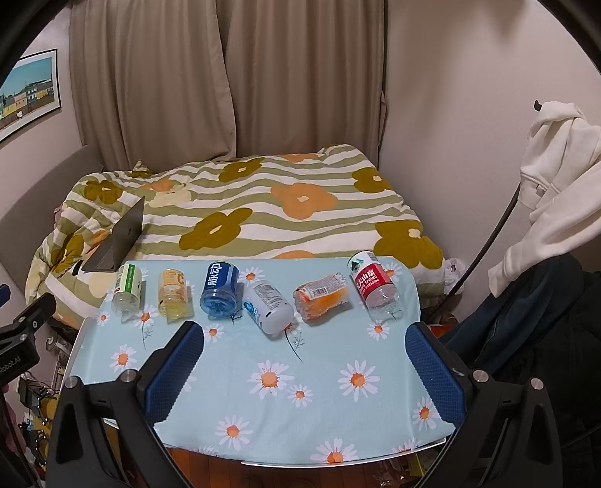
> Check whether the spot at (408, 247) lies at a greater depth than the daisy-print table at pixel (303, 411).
yes
